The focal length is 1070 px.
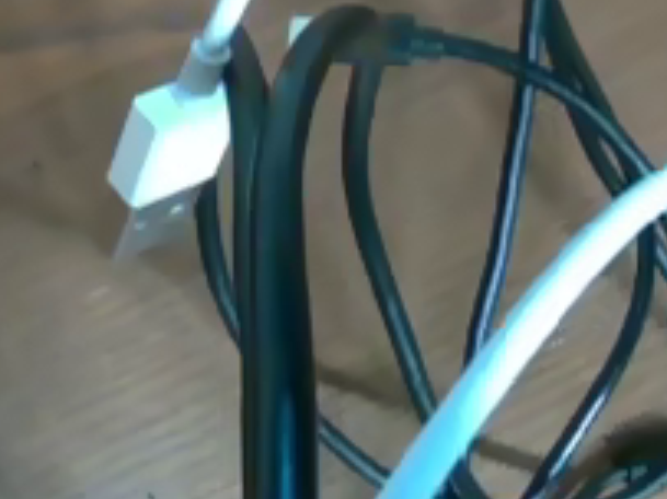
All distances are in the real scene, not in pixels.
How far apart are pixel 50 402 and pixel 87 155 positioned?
6.4 cm

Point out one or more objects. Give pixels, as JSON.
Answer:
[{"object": "white plug", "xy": [162, 155]}]

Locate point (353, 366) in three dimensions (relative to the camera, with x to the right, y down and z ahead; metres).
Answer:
(0.004, 0.031, 0.289)

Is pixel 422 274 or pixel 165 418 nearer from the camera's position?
pixel 165 418

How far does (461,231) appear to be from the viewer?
1.003 feet

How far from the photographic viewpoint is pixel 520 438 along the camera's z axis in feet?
0.993

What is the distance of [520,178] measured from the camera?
31.3 centimetres

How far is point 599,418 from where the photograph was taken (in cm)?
31.2

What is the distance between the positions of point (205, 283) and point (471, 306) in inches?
3.00

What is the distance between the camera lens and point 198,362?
275 mm

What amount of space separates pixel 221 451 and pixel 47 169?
0.280ft

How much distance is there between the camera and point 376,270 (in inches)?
11.49

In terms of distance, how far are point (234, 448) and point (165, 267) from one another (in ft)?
0.164

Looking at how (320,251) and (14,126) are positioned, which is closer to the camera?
(14,126)

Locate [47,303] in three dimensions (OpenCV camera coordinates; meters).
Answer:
(-0.072, 0.014, 0.264)

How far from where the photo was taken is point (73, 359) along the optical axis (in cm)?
26.5

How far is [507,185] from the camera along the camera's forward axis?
1.020ft
